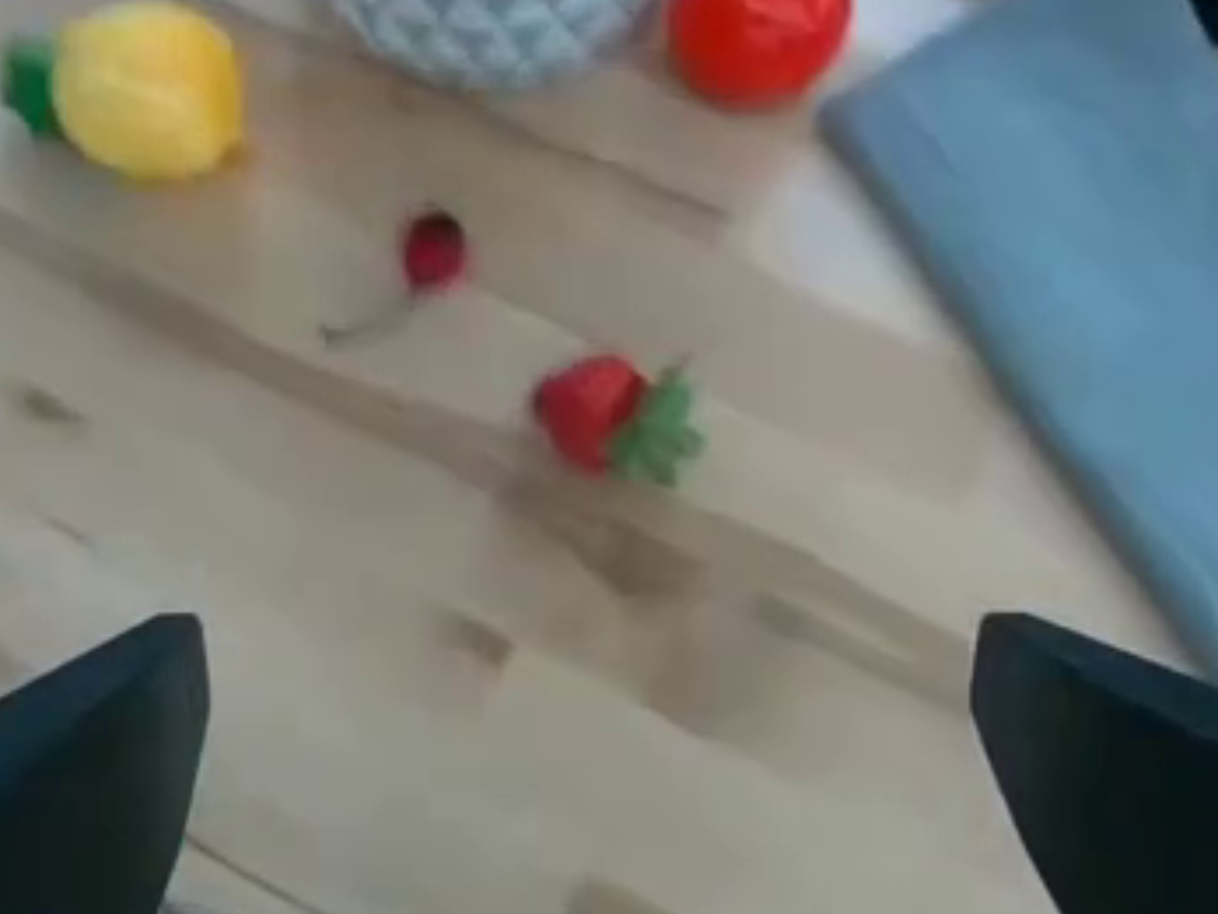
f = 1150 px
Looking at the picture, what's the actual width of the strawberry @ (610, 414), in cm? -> 2.9
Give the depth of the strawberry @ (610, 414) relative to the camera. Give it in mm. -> 302
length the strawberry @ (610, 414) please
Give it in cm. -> 4.4
